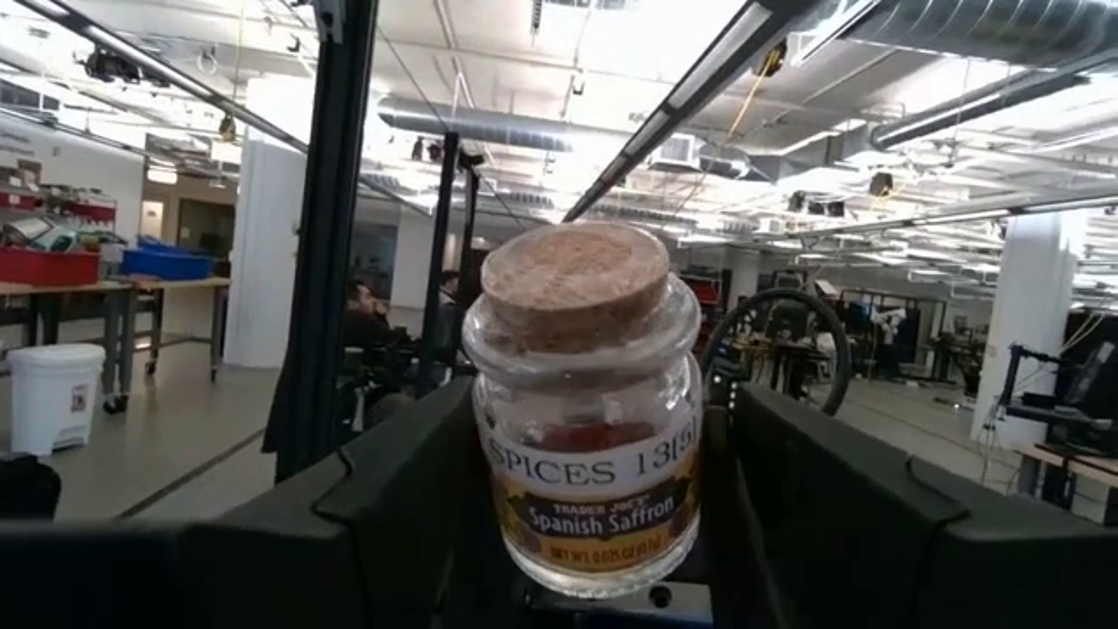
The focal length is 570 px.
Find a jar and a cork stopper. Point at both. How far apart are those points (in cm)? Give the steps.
Jar: at (580, 329), depth ≈ 8.2 cm
Cork stopper: at (572, 278), depth ≈ 8.6 cm
Gap in the image plane ≈ 0.8 cm
Depth gap = 8.6 - 8.2 = 0.4 cm
Total distance = √(gap in the image plane² + depth gap²) = √(0.8² + 0.4²) = 0.9 cm
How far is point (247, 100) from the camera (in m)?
4.965
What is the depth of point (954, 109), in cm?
355.8
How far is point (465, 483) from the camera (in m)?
0.097
